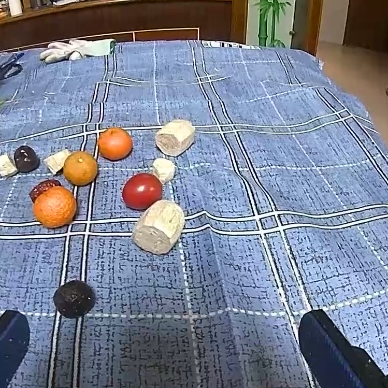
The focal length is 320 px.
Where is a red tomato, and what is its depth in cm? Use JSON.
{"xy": [141, 191], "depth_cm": 25.0}
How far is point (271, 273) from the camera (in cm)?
21.5
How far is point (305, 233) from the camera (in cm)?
23.1
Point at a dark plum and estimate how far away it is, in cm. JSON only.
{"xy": [26, 157], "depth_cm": 30.2}
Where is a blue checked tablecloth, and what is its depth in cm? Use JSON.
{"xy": [270, 202], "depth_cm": 25.6}
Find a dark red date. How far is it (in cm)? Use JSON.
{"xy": [42, 188], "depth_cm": 26.6}
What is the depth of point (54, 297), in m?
0.191
